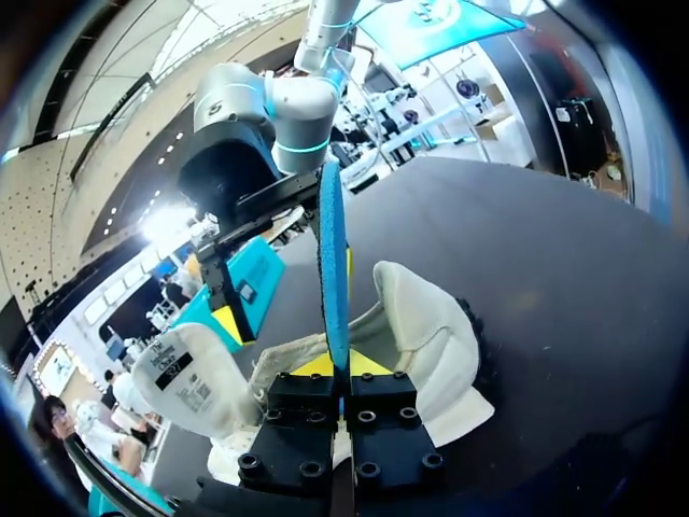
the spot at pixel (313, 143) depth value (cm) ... 31
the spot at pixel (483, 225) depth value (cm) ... 27
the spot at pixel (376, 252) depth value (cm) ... 42
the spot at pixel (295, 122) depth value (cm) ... 26
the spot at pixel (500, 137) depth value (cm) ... 129
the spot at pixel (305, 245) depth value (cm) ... 82
